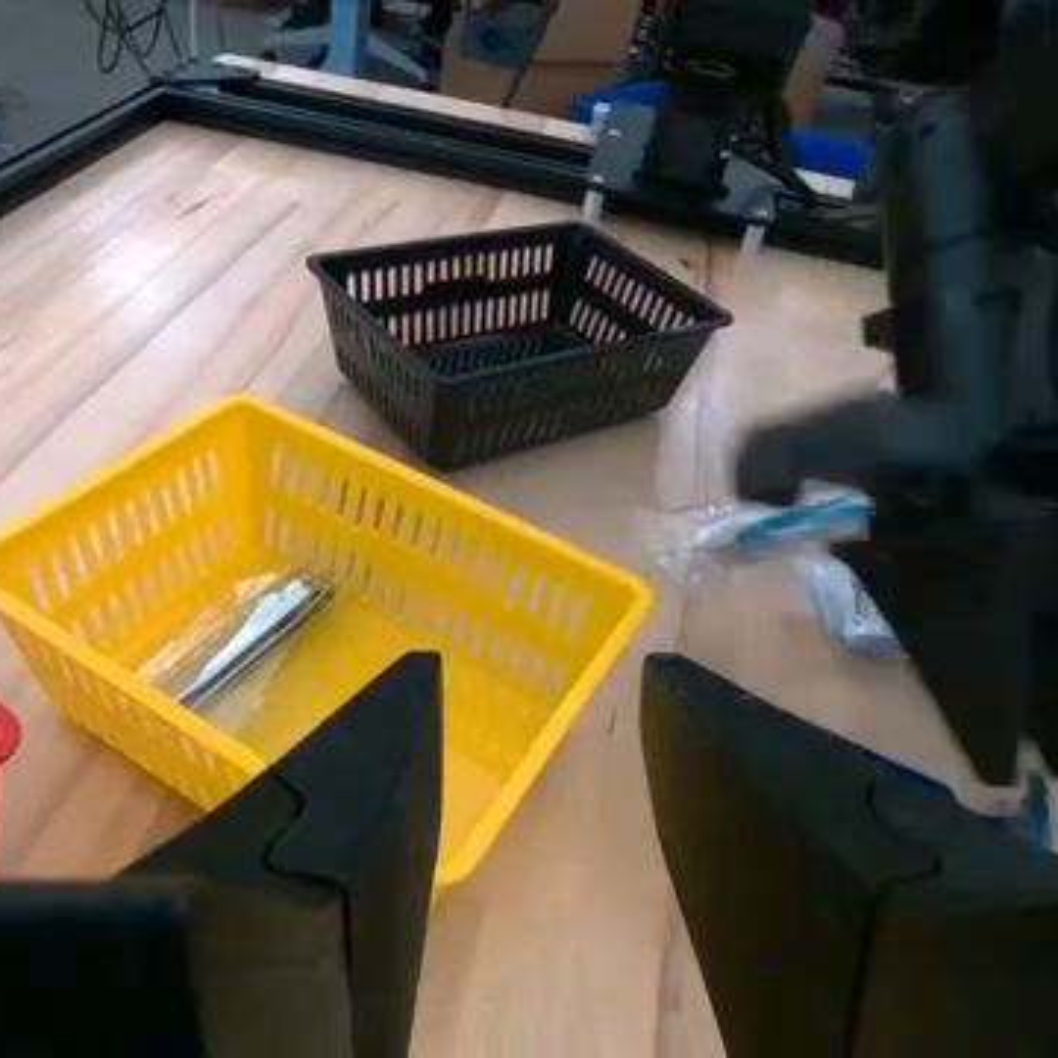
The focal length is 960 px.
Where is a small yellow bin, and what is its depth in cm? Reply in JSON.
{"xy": [254, 495], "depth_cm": 32.3}
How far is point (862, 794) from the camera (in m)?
0.070
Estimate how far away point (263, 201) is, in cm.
57.8
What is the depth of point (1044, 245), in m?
0.264
